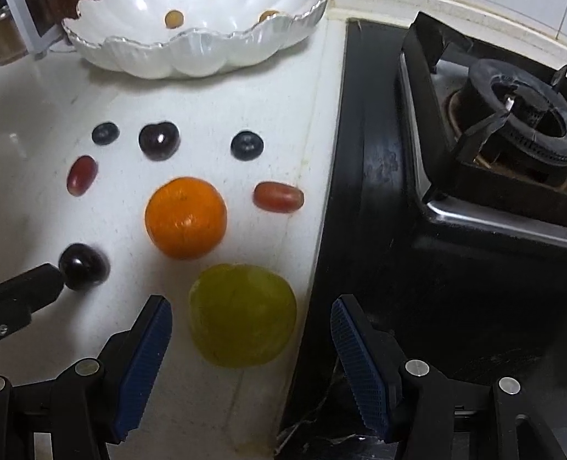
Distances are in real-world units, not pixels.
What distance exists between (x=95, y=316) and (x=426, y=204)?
8.06 inches

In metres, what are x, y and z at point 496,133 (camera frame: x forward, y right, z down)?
(0.195, 0.150, -0.063)

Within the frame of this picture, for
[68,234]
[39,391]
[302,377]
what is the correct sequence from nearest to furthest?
1. [39,391]
2. [302,377]
3. [68,234]

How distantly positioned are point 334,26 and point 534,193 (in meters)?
0.30

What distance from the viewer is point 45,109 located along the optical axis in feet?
0.88

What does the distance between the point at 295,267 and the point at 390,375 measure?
11.3cm

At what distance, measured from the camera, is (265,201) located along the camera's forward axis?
0.20 m

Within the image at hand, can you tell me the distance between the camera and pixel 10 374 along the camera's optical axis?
138mm

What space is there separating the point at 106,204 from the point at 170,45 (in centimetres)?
12.2

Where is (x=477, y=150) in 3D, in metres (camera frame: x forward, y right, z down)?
(0.173, 0.116, -0.045)

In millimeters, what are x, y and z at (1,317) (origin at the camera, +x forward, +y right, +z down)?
(85, -97, 33)

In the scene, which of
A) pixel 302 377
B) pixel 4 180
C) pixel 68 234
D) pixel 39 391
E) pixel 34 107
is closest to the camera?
pixel 39 391

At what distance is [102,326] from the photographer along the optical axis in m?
0.16

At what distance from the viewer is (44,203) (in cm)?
20.5

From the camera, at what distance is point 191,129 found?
0.24 metres

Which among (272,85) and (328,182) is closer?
(328,182)

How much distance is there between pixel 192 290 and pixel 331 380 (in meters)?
0.08

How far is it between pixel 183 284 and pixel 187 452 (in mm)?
91

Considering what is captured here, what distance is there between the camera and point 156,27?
33.6 cm

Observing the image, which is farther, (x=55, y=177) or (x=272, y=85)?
(x=272, y=85)

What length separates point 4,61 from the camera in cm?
34.1

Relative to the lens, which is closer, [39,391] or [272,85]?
[39,391]

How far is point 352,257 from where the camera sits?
18.4 cm
